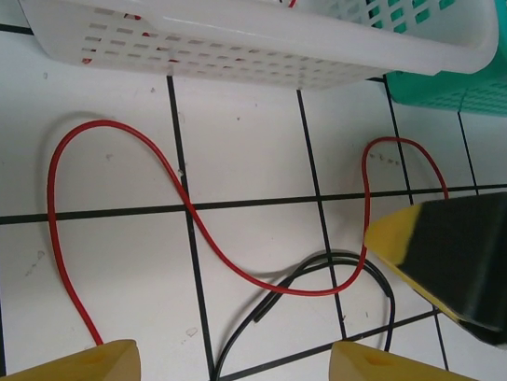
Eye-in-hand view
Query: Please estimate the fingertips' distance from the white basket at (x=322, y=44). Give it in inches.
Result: 4.7
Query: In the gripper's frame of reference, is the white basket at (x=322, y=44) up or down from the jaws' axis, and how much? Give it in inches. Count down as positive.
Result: -2.8
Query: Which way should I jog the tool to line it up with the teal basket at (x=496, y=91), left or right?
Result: right
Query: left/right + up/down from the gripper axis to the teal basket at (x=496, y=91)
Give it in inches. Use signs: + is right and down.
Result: [7.6, -1.6]
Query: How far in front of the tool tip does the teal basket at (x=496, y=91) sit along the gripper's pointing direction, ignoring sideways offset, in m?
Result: 0.215
